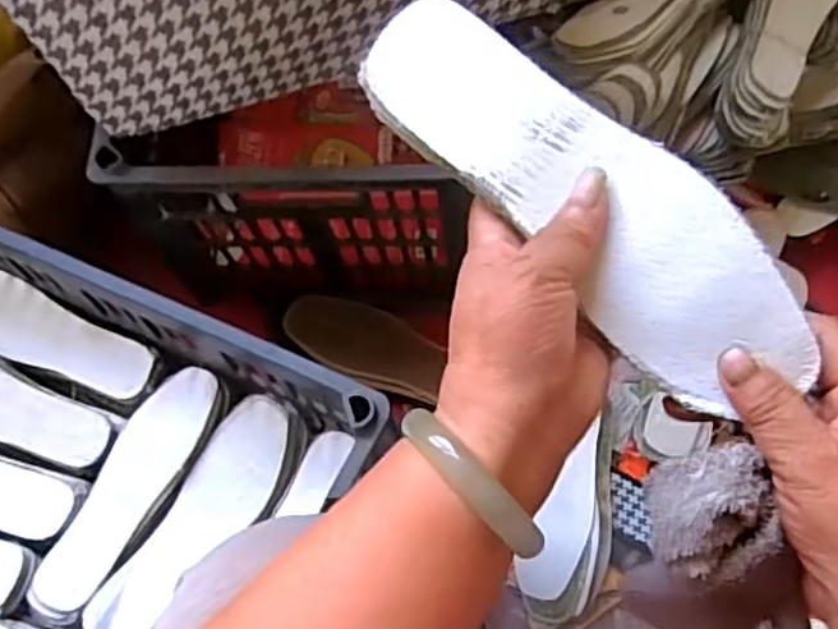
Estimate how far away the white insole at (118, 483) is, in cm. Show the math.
Opposite edges: (203, 368), (49, 624)
Real size: about 24.8 cm
Size in the image = sqrt((203 - 49)^2 + (624 - 368)^2) = 299 px
Focal length: about 810 px
Distance from the camera = focal length * real size / size in the image = 810 * 24.8 / 299 = 67.2 cm
